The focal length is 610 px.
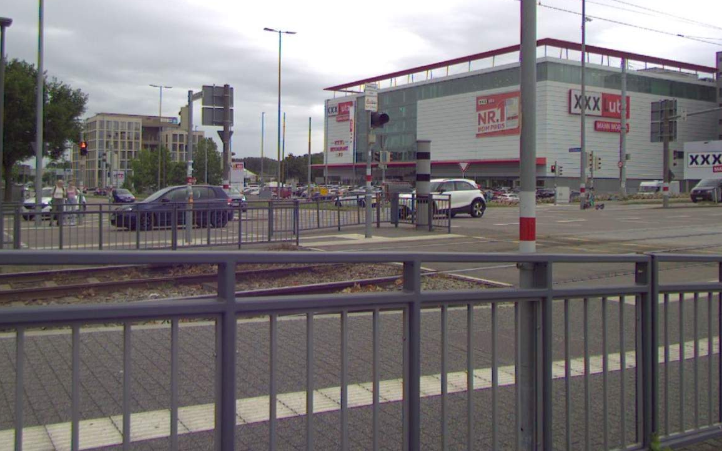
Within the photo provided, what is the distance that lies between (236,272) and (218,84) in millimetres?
21391

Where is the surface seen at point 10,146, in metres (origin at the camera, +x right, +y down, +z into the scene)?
(-24.85, -5.27, 40.40)

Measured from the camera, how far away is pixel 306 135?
72.0m

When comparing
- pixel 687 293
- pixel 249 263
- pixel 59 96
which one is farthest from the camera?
pixel 59 96

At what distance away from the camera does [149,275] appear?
343 inches

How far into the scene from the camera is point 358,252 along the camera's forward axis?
11.4 m

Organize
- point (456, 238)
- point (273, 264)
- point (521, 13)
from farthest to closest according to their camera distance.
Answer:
1. point (456, 238)
2. point (273, 264)
3. point (521, 13)

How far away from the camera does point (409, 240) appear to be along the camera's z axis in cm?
1394

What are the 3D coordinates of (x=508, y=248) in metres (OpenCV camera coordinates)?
(2.79, 0.41, 12.52)

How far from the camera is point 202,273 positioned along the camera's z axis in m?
9.24

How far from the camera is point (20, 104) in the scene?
40555 millimetres

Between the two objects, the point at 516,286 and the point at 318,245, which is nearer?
the point at 516,286

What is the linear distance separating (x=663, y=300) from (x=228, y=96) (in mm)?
24818

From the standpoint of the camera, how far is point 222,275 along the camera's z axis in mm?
9228

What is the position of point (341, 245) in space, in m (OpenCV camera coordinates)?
(-0.42, 0.38, 12.71)

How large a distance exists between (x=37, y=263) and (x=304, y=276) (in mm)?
4552

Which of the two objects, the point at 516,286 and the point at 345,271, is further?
the point at 345,271

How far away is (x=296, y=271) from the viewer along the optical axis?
33.0 feet

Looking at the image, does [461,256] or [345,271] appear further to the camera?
[461,256]

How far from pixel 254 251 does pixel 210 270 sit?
2.70 meters

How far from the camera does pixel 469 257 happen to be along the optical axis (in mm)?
11275

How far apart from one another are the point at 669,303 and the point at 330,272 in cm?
458

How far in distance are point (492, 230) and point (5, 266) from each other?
11.4 m
